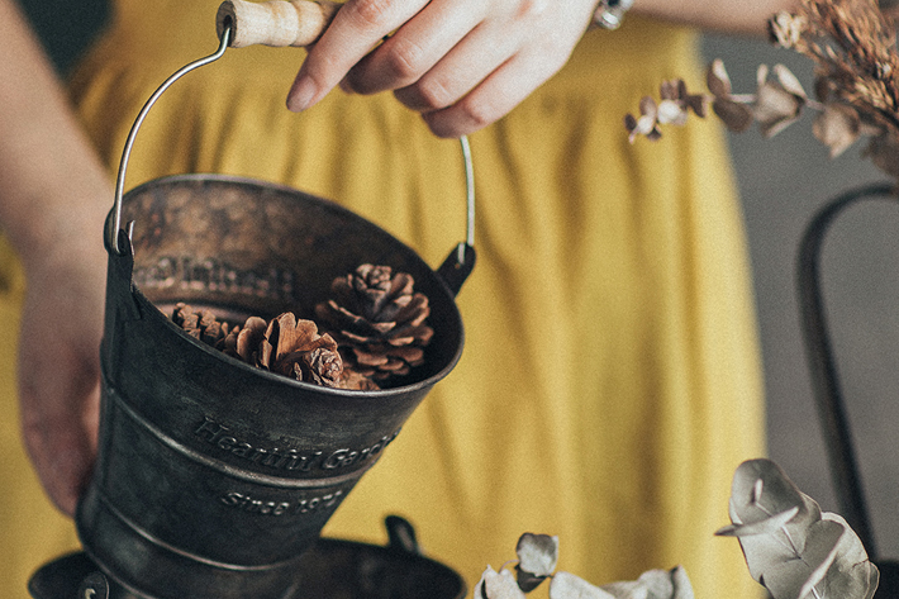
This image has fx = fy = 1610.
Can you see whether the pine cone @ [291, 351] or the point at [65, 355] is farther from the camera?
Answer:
point at [65, 355]
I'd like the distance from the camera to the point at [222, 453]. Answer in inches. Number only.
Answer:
28.0
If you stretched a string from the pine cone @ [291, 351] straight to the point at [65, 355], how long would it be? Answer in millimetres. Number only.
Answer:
266
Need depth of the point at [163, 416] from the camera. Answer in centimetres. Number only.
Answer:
71.3
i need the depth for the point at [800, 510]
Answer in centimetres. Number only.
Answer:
68.8
